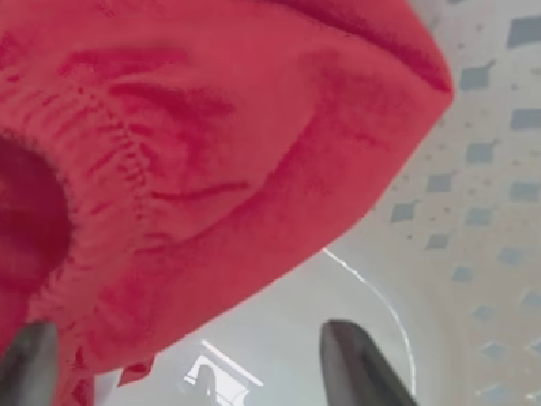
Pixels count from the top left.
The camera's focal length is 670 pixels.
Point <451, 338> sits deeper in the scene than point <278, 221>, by 34 mm.
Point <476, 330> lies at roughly 152 mm from the camera.
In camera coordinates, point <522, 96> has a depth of 123 mm.
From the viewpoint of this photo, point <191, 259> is 120 mm away.
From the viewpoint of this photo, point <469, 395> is 155 mm away.
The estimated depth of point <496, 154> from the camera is 133 mm.
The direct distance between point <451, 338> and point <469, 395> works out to 14 mm.
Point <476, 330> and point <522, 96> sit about 55 mm from each other.
